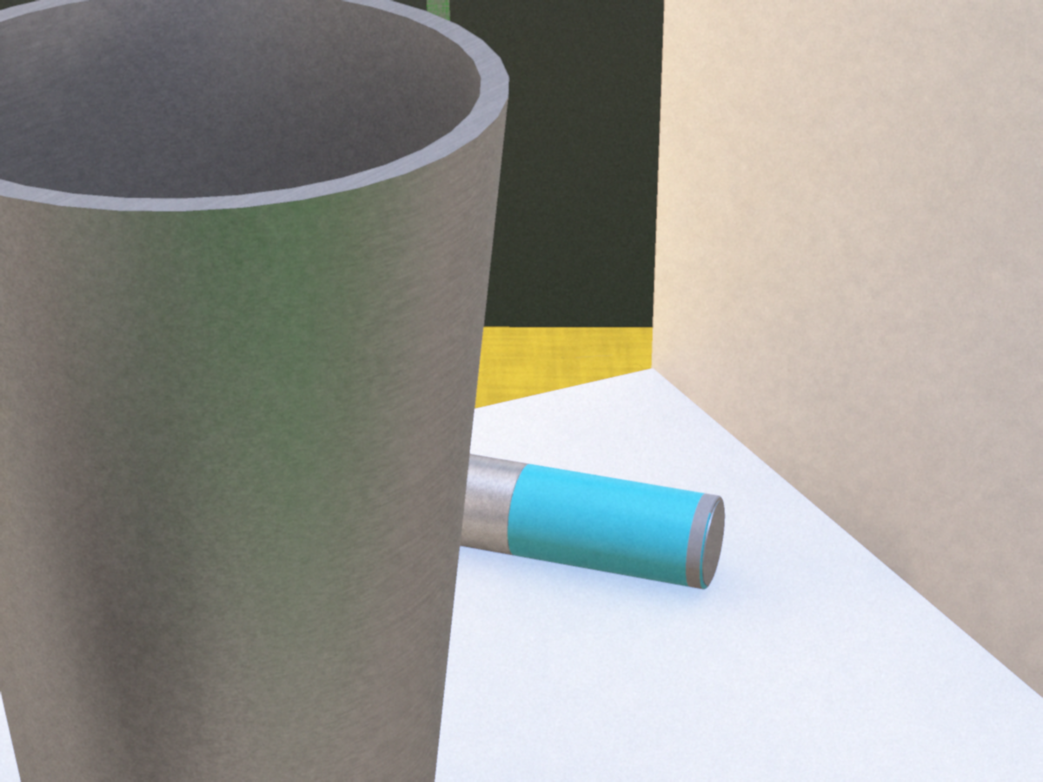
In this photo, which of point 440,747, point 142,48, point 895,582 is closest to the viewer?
point 142,48

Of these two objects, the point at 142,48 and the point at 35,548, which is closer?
the point at 35,548

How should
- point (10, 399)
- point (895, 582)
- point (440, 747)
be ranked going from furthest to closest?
point (895, 582)
point (440, 747)
point (10, 399)

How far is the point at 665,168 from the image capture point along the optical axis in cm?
42.6

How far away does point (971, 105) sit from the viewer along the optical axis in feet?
1.12

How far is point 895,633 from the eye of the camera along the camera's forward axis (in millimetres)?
371

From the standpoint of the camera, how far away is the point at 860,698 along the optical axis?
356 millimetres

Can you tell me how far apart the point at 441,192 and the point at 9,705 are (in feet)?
0.28

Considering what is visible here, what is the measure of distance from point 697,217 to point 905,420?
62mm

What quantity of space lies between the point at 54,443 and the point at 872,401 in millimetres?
159

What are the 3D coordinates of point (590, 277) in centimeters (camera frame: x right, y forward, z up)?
(4.7, 173.4, 7.8)

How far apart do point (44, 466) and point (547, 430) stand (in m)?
0.17

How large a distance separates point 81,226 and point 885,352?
0.16m

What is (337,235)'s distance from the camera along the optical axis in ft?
0.81

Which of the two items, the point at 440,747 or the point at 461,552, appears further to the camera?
the point at 461,552

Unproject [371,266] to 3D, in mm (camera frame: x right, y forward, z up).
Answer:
(-15, 252, 12)

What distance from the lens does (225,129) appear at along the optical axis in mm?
304

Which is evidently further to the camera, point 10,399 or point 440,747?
point 440,747

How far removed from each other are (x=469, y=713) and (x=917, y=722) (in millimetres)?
62

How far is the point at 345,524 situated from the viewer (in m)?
0.27

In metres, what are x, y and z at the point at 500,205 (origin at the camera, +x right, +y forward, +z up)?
(-0.014, 1.709, 0.125)

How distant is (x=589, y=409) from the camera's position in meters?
0.43

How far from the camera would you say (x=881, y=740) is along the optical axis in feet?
1.14
